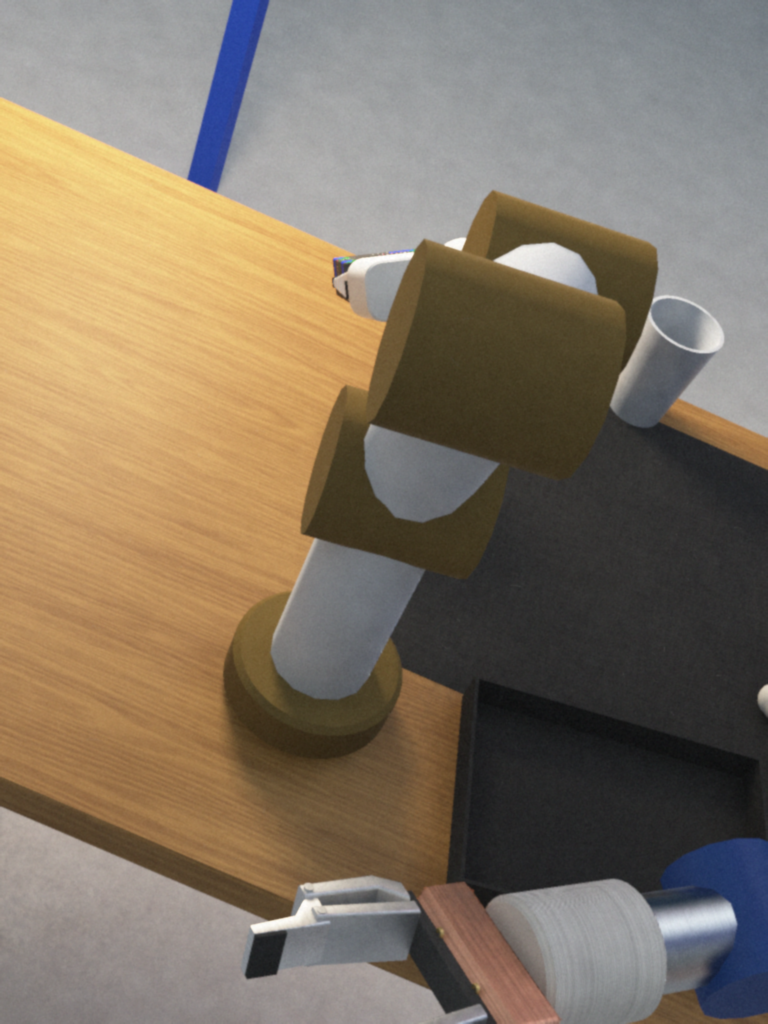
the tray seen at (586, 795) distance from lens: 35.8 inches.
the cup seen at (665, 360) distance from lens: 44.4 inches.
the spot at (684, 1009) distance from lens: 32.7 inches.
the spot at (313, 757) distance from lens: 33.8 inches.
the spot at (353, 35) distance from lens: 117.5 inches.
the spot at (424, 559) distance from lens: 29.2 inches.
